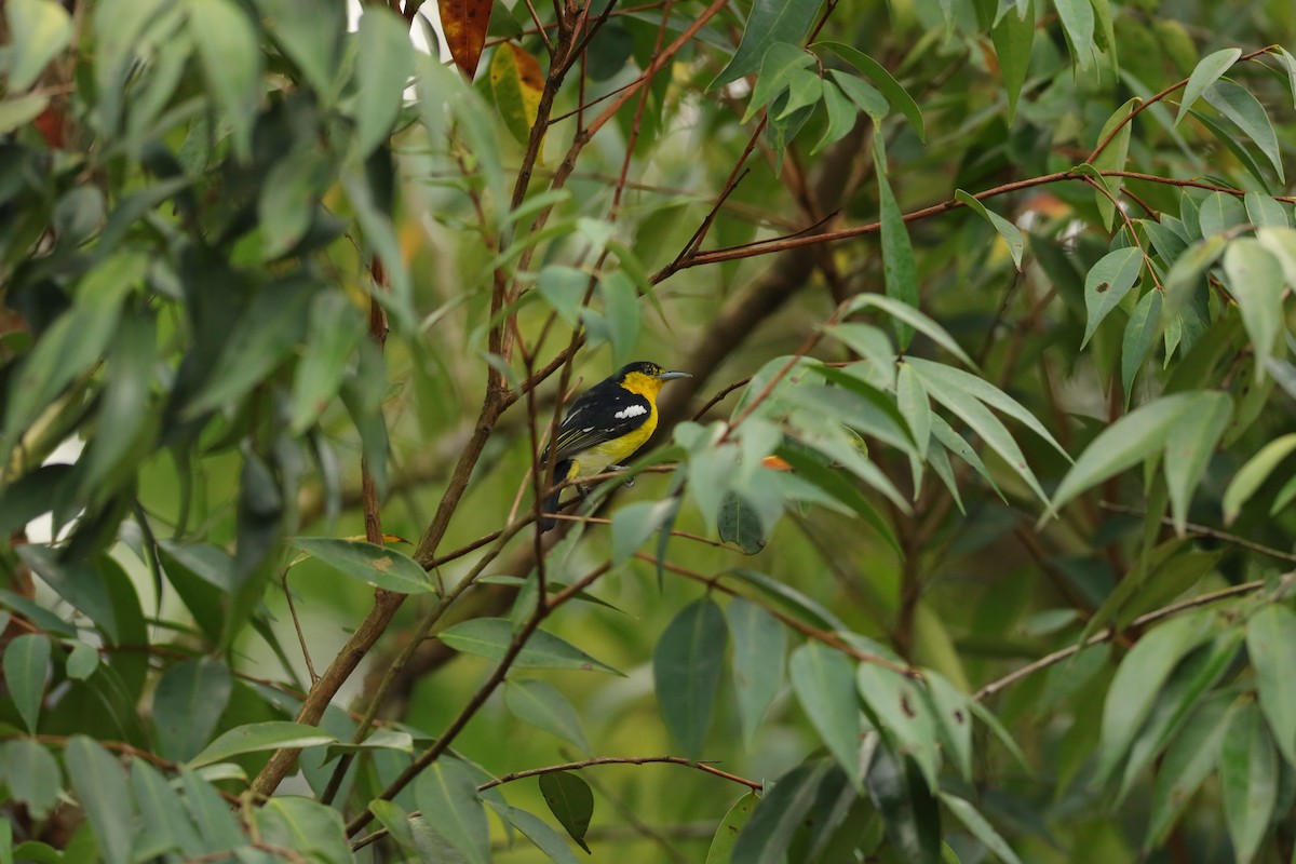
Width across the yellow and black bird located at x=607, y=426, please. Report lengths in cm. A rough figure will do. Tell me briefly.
Just about 5 cm.
